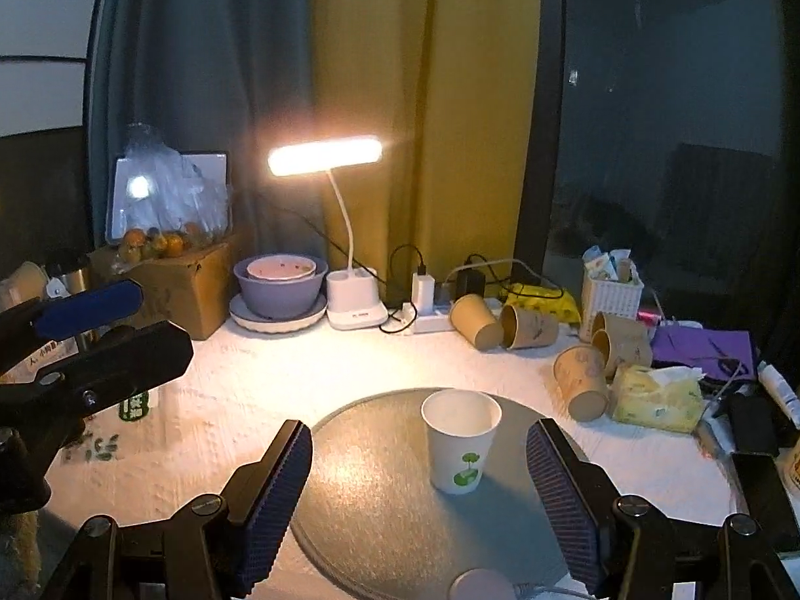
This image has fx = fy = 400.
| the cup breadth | 0.056 metres. |
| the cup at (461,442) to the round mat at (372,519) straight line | 0.109 metres. |
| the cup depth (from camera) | 0.323 metres. |
